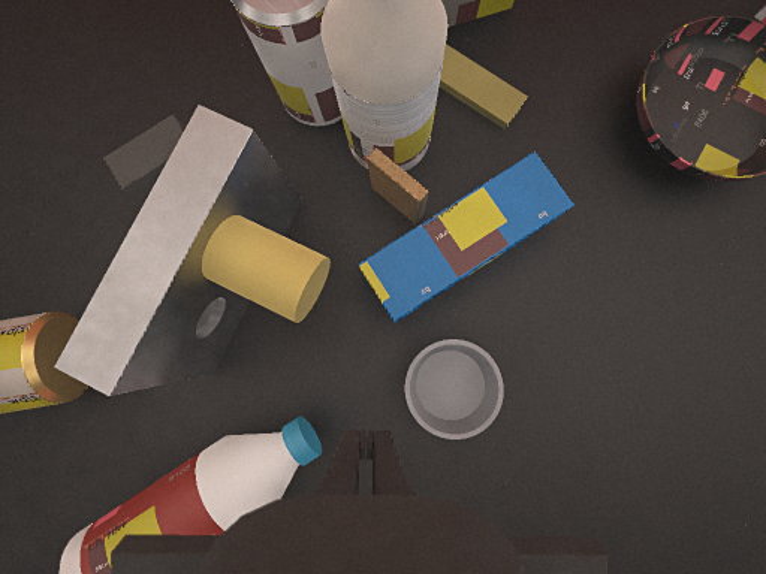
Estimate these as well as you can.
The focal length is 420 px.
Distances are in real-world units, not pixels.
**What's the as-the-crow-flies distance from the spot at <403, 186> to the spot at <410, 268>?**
5.6 cm.

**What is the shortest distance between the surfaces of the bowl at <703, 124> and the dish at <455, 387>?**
19.8 cm.

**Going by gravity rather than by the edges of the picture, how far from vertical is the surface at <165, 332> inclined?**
0°.

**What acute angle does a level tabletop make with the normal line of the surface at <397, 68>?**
31°.

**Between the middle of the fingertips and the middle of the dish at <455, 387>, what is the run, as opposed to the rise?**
5.1 cm.

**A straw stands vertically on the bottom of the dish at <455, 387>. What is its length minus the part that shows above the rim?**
2.2 cm.

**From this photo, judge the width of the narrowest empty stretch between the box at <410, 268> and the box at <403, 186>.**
1.0 cm.

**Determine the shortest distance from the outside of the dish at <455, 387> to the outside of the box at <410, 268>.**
2.7 cm.

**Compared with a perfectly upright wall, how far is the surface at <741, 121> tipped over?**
90°.

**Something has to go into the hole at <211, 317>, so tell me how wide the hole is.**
3.1 cm.

